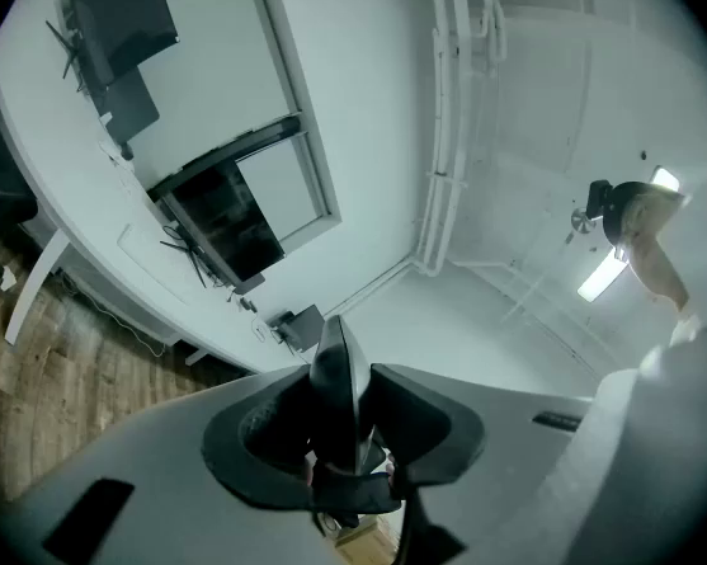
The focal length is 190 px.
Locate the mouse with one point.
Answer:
(338,384)

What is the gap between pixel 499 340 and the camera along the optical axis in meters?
1.949

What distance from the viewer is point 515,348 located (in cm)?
186.3

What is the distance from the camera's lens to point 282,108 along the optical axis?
0.844 m

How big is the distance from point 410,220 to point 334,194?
1093 mm

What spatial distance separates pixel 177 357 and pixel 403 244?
2508mm

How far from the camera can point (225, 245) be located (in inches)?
31.92

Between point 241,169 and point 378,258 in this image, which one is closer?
point 241,169

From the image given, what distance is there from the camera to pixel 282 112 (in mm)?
861

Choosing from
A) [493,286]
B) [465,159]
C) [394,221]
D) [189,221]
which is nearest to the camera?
[189,221]

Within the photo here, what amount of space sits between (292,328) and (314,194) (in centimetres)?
111.1

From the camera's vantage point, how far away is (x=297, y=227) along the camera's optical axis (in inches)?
58.05

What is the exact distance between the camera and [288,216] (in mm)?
1363

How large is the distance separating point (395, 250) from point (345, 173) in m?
1.216

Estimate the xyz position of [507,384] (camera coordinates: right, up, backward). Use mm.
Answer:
(1698, -1136, -1701)

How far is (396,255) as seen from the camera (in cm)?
232.3

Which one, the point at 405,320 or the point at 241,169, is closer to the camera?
the point at 241,169

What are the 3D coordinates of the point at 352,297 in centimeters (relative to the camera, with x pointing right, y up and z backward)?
(-1.5, -17.8, -223.5)
